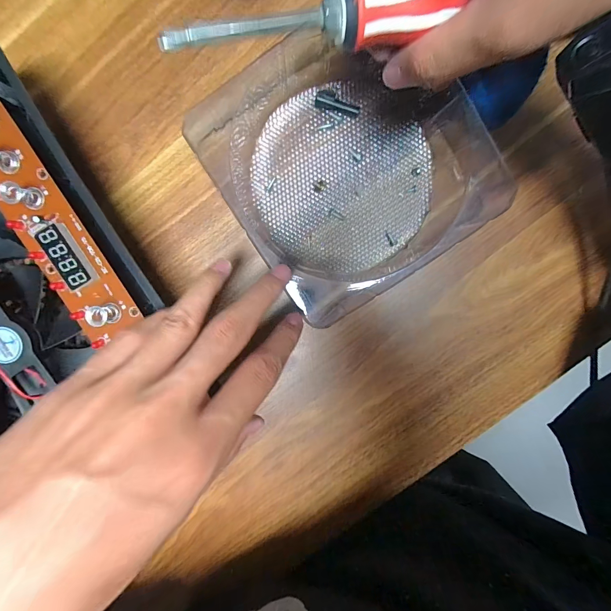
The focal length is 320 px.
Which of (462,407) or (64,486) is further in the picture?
(462,407)

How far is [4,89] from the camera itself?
19.1 cm

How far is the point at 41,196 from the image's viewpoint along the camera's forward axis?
19.7 cm

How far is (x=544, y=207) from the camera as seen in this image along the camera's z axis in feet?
0.81

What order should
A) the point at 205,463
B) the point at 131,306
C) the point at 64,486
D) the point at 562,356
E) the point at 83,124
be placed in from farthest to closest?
the point at 562,356 > the point at 83,124 > the point at 131,306 > the point at 205,463 > the point at 64,486

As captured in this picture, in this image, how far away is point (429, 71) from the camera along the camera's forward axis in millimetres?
138

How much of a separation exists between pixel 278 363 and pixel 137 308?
0.11m

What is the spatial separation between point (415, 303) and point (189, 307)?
0.17 m

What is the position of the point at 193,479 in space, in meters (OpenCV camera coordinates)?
(-0.045, 0.069, 0.125)

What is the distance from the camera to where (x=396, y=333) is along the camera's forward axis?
0.848 ft

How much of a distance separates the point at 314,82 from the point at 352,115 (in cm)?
3.7

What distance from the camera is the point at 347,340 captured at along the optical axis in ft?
0.85

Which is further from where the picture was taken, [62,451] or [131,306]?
[131,306]

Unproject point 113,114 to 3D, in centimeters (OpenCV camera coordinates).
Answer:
(-14.4, -14.3, 23.7)

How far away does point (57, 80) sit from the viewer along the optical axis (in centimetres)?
23.4

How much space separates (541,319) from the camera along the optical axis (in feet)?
0.85

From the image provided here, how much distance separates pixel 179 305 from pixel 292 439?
165 mm

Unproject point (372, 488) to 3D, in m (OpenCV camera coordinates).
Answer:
(0.059, 0.162, 0.279)

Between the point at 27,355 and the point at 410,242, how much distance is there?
285 millimetres

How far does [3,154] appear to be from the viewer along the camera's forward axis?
0.19m

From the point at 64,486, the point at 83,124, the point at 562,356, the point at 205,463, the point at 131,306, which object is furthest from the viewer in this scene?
the point at 562,356

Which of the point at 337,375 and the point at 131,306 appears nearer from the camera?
the point at 131,306

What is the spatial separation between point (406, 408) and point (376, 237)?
14.5 cm
